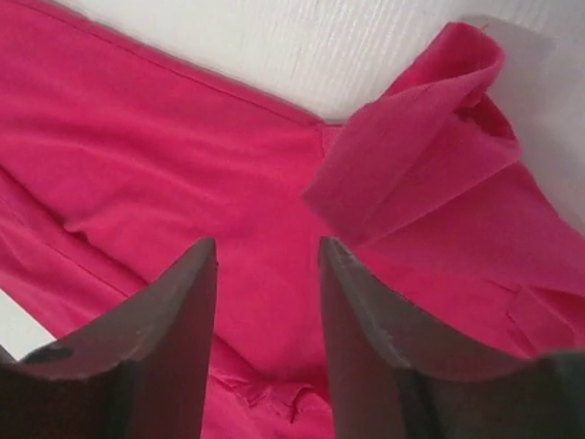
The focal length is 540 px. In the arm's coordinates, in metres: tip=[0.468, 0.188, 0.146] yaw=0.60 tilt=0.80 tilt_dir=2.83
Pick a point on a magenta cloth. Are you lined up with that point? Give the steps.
Magenta cloth: pixel (89, 153)
Spot straight below the gripper: (357, 196)
Gap right in the image ≈ -0.234 m
Gap up in the image ≈ -0.023 m (as if seen from straight overhead; perspective puts the point's pixel above the landing spot)
Image right, in the arm's axes = (cos(yaw), sin(yaw)) = (cos(0.60), sin(0.60)) = (0.825, 0.565)
Image up, in the arm's axes = (-sin(yaw), cos(yaw)) = (-0.565, 0.825)
Move = gap right × image right + gap up × image up = -0.234 × (0.825, 0.565) + (-0.023) × (-0.565, 0.825) = (-0.180, -0.151) m
New position = tip + move = (0.468, 0.188) + (-0.180, -0.151) = (0.288, 0.037) m
Distance to move = √((-0.180)² + (-0.151)²) = 0.235 m
Lined up (within 0.02 m)? 0.235 ≥ 0.02, so no
